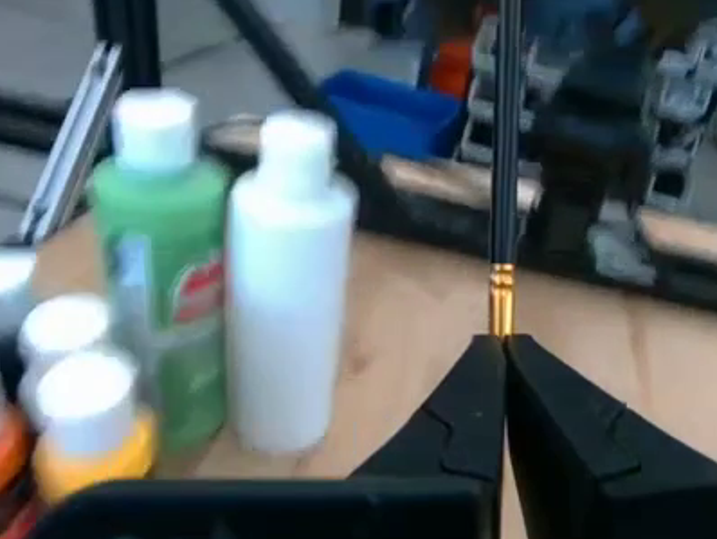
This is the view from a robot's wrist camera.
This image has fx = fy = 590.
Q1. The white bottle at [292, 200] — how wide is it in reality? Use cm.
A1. 4.9 cm

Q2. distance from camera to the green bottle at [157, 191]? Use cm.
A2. 21.6 cm

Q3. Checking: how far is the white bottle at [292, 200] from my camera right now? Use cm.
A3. 22.5 cm

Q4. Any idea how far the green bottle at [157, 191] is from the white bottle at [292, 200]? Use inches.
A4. 1.9 in

